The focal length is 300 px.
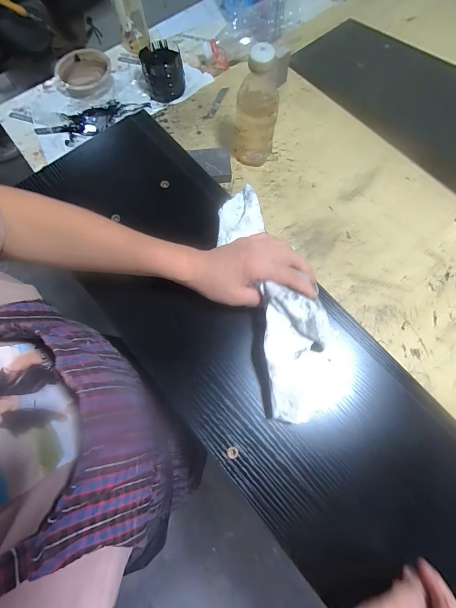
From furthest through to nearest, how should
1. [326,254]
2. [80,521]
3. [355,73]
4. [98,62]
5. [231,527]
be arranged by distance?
1. [231,527]
2. [98,62]
3. [355,73]
4. [326,254]
5. [80,521]

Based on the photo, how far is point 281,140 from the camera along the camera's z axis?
64.8 centimetres

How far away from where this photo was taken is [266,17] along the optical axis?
0.66m

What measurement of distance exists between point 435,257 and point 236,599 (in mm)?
1382

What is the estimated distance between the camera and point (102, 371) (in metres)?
0.24

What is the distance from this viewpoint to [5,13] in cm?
96.5

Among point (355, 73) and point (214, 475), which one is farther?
point (214, 475)

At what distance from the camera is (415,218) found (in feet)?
1.93

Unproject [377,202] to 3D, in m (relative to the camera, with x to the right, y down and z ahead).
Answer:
(0.299, -0.203, 0.600)

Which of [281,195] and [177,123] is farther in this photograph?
[177,123]

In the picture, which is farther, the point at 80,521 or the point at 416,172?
the point at 416,172

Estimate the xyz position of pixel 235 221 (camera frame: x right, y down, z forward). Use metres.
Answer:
(0.010, -0.114, 0.415)

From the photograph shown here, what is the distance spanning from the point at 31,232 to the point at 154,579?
1.52m

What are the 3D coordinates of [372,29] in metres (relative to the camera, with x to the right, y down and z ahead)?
(0.349, -0.662, 0.723)

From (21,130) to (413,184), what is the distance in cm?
90.8

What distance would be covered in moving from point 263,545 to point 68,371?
133.7cm

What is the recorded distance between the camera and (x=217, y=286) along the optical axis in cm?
33.3

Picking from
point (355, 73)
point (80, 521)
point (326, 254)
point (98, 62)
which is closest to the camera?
point (80, 521)

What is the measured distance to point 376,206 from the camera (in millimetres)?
597

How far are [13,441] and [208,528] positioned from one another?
1.31 m

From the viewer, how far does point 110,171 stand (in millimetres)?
465

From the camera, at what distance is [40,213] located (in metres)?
0.32

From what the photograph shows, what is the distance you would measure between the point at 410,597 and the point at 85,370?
317 millimetres
